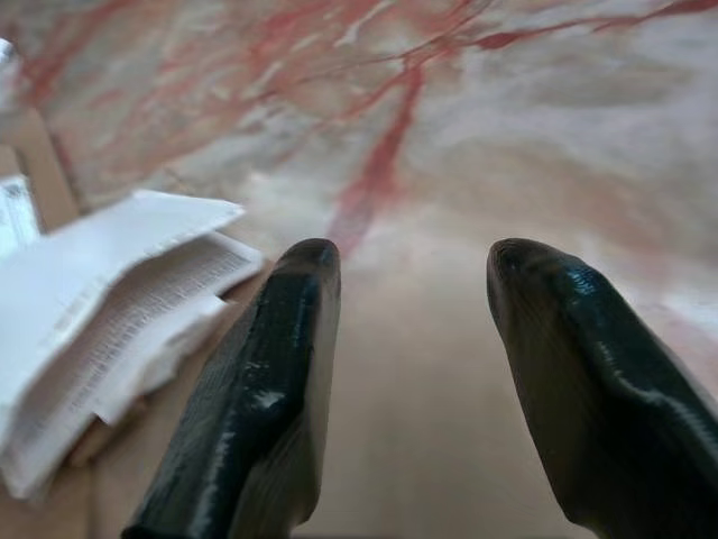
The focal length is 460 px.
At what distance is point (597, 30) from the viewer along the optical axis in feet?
0.73

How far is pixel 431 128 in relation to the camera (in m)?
0.21

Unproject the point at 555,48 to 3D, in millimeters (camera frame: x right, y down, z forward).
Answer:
(95, -104, 223)

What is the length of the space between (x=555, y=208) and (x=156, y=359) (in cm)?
14.5

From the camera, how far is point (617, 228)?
156 millimetres

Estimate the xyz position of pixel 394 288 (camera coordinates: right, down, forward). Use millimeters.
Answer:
(12, 8, 161)

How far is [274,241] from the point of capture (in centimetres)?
18.8

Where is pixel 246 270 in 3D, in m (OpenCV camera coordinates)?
(-0.042, 0.002, 0.172)

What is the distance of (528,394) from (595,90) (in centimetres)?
17.0

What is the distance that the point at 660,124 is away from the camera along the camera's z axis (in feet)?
0.59

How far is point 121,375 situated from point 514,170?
157mm

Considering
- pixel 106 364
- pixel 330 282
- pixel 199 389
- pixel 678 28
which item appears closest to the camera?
pixel 199 389

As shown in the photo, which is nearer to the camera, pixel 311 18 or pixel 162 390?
pixel 162 390

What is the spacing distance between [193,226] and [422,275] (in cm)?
8.4

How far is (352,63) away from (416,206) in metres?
0.12

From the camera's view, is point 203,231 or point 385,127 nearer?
point 203,231

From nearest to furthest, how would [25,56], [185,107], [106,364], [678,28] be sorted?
[106,364] < [678,28] < [185,107] < [25,56]

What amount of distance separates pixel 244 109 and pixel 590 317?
0.23 m

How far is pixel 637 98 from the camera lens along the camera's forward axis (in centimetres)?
19.1

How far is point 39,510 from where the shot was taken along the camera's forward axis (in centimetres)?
14.1

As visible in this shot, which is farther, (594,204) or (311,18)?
(311,18)

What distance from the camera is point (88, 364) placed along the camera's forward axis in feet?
0.46

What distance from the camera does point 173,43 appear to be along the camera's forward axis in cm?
33.3
